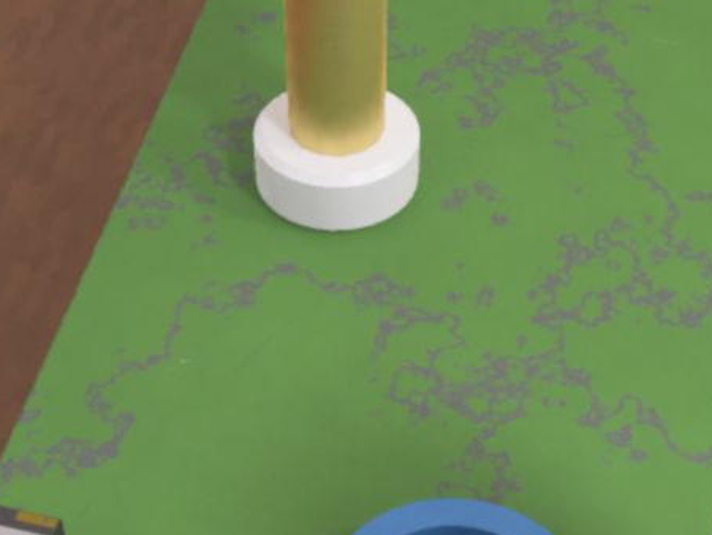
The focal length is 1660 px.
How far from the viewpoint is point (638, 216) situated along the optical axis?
792mm

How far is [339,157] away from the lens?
2.524 ft

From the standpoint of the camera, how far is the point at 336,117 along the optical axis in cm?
75.3

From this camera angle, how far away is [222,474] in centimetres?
68.1

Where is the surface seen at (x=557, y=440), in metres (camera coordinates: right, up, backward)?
(0.085, -0.073, -0.693)

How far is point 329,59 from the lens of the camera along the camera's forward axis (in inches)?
28.74

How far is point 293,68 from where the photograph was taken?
74.7 centimetres

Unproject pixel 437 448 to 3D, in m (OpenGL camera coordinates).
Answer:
(0.034, -0.075, -0.691)

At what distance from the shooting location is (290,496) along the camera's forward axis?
67.3cm

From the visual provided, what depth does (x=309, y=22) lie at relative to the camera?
2.361 ft

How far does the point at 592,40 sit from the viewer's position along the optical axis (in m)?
0.89
